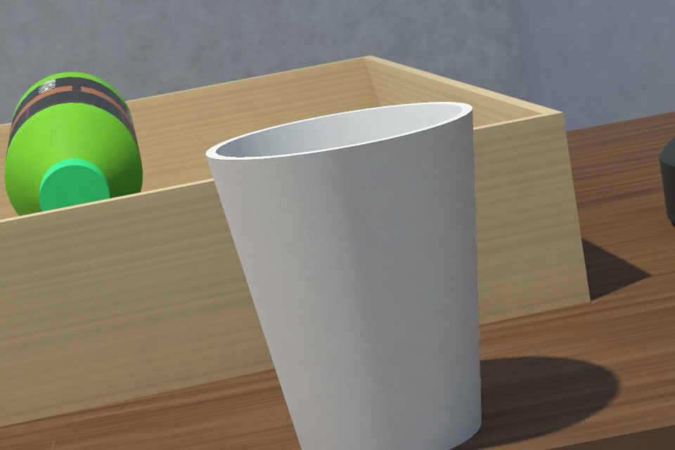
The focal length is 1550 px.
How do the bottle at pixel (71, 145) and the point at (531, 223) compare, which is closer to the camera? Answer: The point at (531, 223).
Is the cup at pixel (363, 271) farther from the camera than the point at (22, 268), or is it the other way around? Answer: The point at (22, 268).
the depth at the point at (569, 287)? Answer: Roughly 601 millimeters.
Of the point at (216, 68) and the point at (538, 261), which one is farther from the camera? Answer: The point at (216, 68).
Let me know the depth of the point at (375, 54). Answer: Roughly 4368 millimeters.
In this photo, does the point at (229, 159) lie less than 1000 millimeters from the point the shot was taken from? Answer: Yep.
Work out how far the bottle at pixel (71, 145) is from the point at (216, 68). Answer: Roughly 3480 millimeters.
